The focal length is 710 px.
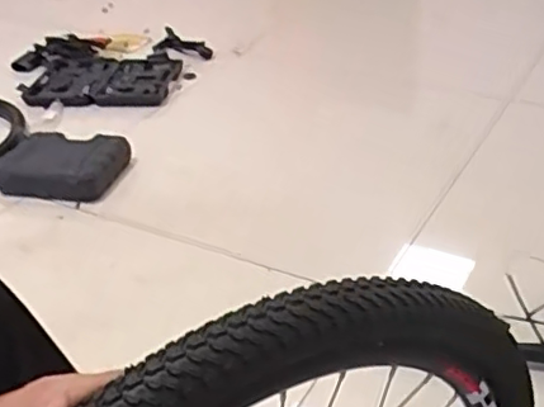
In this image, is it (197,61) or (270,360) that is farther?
(197,61)

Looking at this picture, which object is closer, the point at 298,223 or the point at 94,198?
the point at 94,198

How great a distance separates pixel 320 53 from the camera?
2275mm

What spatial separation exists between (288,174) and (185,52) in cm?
50.7

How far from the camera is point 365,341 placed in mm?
419

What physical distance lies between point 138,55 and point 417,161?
0.884 metres

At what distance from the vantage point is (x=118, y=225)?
4.699 ft

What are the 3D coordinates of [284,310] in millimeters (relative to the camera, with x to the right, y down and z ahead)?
(7, 59, 391)

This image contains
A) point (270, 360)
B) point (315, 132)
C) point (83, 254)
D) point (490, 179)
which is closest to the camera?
point (270, 360)

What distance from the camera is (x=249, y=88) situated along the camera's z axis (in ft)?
6.742

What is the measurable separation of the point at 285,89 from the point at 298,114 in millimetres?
111

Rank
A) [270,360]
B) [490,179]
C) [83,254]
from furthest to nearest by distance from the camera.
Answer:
[490,179] → [83,254] → [270,360]

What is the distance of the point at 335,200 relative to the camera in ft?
5.967

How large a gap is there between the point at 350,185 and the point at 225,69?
0.518m

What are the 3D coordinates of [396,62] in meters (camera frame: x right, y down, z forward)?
(0.372, -0.419, 2.103)

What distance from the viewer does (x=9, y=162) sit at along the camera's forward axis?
1.566 meters

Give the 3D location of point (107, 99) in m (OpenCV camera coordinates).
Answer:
(-0.426, -0.269, 1.898)

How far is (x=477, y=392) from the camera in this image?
536 millimetres

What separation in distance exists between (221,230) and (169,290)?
423 millimetres

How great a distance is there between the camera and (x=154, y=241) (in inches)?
55.25

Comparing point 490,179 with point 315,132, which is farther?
point 315,132

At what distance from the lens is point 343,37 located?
236.3cm

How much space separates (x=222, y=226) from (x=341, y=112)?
0.514 m
